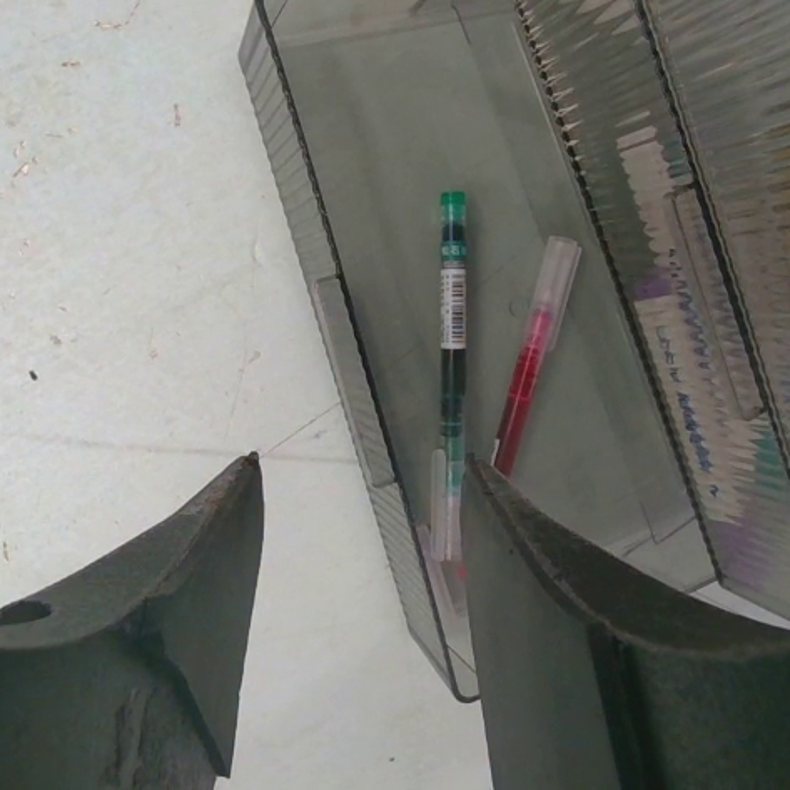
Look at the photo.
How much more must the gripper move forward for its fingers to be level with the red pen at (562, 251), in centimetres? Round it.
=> 14 cm
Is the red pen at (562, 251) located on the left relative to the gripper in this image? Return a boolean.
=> False
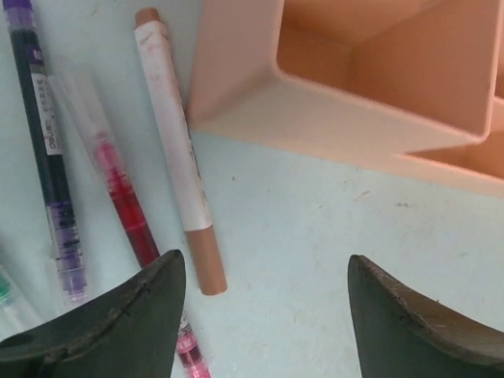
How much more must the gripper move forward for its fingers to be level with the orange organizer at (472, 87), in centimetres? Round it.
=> 5 cm
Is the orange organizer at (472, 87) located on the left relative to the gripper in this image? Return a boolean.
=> False
